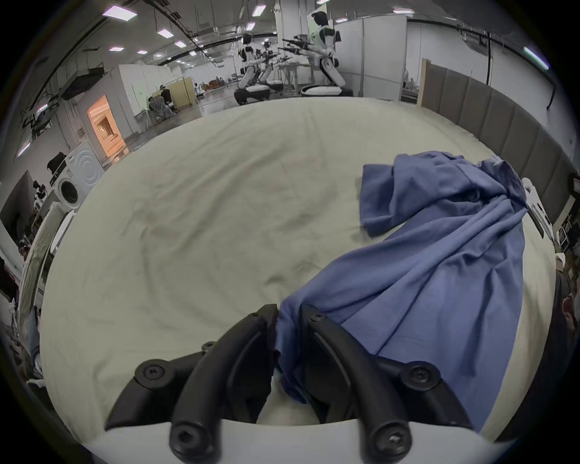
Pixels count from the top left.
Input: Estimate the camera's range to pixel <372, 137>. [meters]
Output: 0.283 m
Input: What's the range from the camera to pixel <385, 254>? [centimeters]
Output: 11.7 cm
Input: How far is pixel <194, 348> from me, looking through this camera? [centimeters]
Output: 9.5 cm
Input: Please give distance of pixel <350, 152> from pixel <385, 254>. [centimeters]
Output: 19.4 cm
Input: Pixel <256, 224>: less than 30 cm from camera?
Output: yes
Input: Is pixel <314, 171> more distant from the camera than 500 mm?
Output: no
